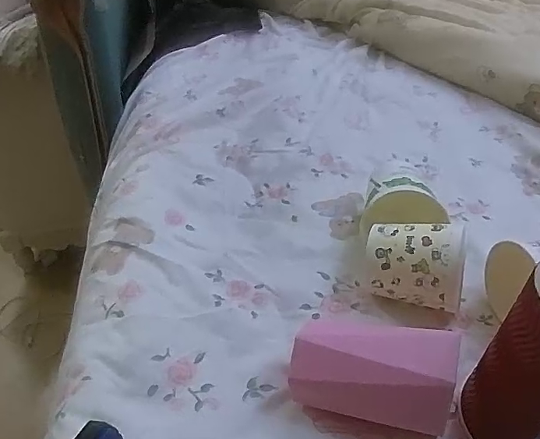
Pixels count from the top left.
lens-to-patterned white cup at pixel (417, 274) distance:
31.2cm
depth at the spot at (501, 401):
22.9cm
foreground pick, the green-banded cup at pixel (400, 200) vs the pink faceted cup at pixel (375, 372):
the pink faceted cup
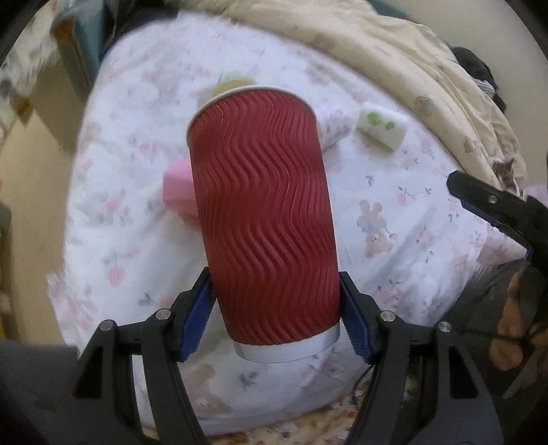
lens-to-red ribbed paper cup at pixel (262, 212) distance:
7.8cm
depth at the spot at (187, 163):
18.3cm
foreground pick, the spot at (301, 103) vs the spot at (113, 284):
the spot at (301, 103)
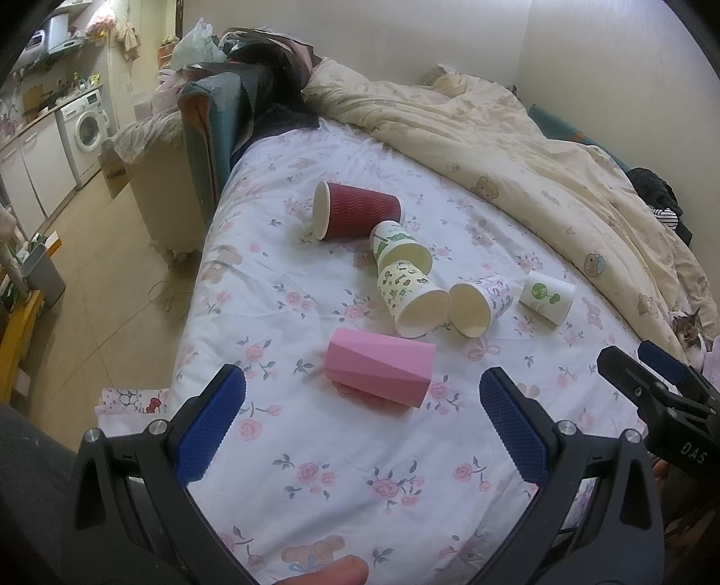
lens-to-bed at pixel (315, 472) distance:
19.4cm
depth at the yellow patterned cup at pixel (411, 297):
27.5cm
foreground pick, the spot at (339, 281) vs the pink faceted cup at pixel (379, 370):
the pink faceted cup at pixel (379, 370)
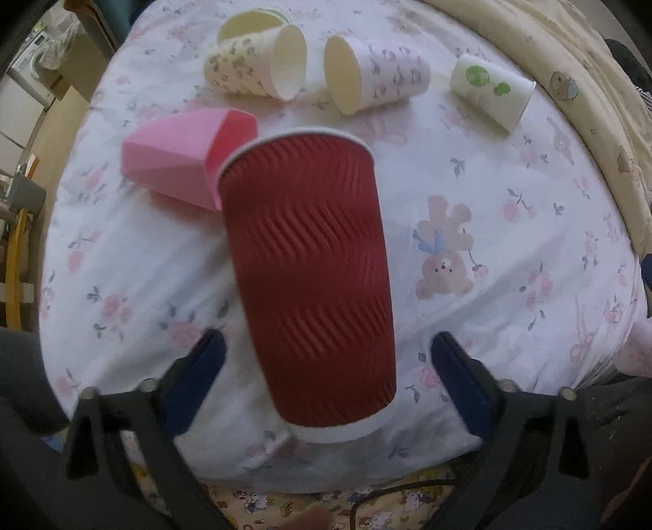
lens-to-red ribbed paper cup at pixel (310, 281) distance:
8.9cm
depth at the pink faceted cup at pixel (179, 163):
11.1cm
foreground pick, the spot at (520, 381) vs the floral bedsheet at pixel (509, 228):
the spot at (520, 381)
